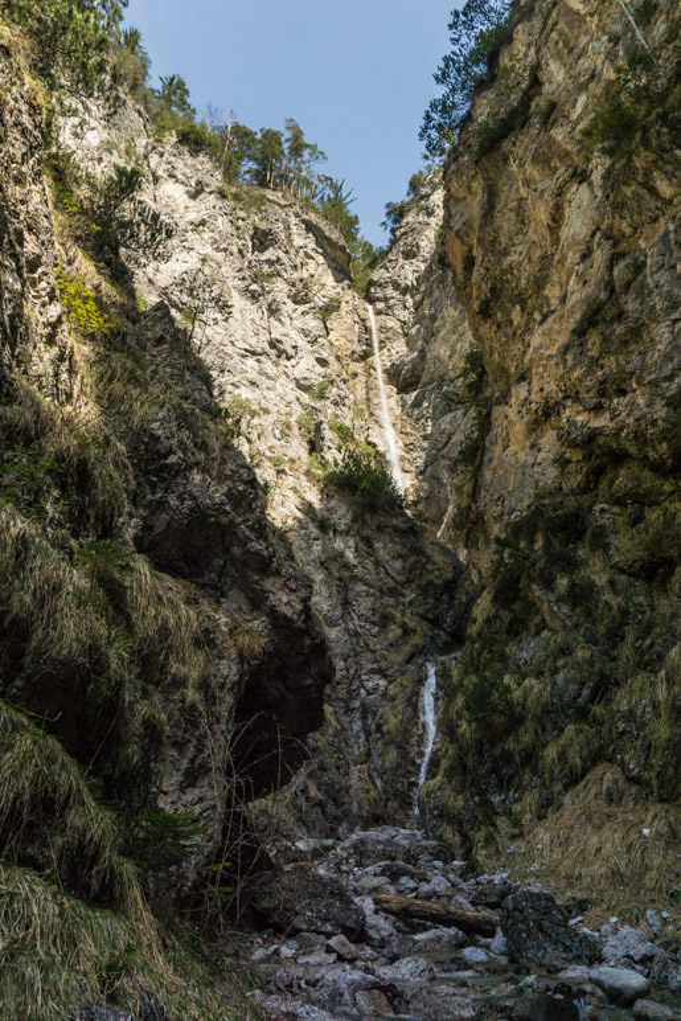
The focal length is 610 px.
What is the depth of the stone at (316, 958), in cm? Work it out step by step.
Opposite edges: (295, 959), (336, 955)
Physical size: about 39.8 cm
Apparent size = sqrt((336 - 295)^2 + (959 - 955)^2) = 41 px
Depth = focal length * physical size / apparent size = 610 * 39.8 / 41 = 592.1 cm
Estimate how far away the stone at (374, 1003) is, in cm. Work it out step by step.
Opposite edges: (356, 1004), (391, 1004)
Physical size: about 27.9 cm
Apparent size = 391 - 356 = 35 px
Depth = focal length * physical size / apparent size = 610 * 27.9 / 35 = 486.3 cm
